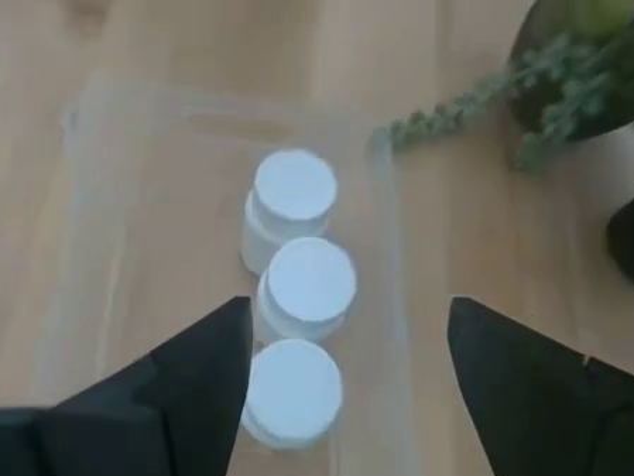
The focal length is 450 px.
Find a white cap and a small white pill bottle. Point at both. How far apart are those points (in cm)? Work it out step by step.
White cap: pixel (309, 269), depth ≈ 17.8 cm
Small white pill bottle: pixel (291, 198), depth ≈ 18.8 cm
Gap in the image plane ≈ 3.0 cm
Depth gap = 18.8 - 17.8 = 1.0 cm
Total distance = √(gap in the image plane² + depth gap²) = √(3.0² + 1.0²) = 3.2 cm
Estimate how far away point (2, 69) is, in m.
0.275
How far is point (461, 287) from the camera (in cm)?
26.9
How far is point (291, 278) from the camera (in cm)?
17.5
